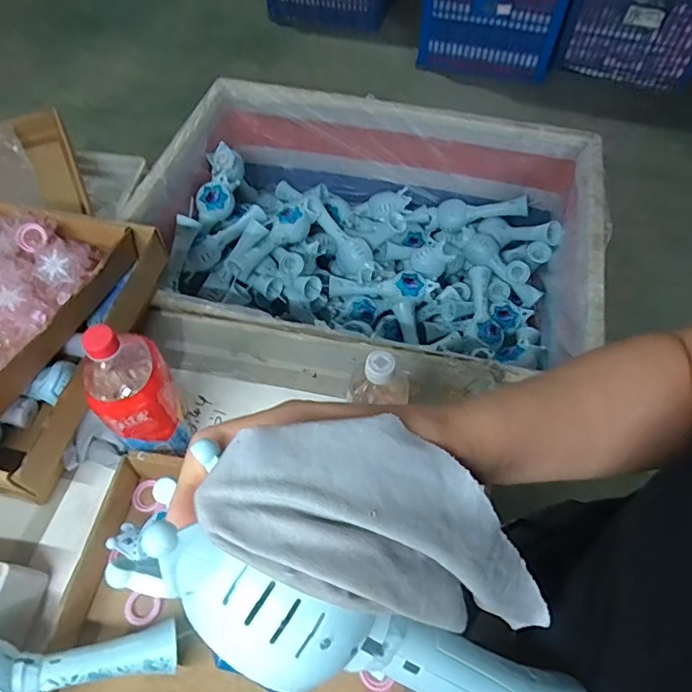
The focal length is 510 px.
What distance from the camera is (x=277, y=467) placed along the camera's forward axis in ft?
0.60

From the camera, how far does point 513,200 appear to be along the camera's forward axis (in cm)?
118.5

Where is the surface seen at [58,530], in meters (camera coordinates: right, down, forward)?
(-0.342, 0.219, 0.608)

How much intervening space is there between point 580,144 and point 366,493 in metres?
1.08

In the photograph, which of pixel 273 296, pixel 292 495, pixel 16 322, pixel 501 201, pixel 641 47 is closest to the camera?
pixel 292 495

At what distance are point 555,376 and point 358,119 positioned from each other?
1.02 metres

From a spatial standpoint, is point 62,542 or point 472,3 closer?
point 62,542

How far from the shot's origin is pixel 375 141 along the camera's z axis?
3.866 feet

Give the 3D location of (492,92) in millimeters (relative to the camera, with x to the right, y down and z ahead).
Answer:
(690, -1191, 2407)

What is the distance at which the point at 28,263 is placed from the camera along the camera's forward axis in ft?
2.16

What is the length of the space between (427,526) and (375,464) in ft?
0.10

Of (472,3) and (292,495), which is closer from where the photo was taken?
(292,495)

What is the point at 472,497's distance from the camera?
0.21m

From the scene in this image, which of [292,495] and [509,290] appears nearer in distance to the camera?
[292,495]

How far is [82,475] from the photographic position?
63.2 cm

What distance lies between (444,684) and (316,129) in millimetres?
1171

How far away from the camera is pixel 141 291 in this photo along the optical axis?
67.5cm

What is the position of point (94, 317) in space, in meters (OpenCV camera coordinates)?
(-0.339, -0.038, 0.691)

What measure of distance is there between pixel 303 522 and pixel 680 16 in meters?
2.67

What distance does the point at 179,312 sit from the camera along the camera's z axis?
77.6 cm

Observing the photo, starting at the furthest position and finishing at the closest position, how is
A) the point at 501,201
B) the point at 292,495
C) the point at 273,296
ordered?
the point at 501,201 > the point at 273,296 > the point at 292,495

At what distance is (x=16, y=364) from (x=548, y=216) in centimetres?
105.9

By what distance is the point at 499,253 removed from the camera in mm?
1170
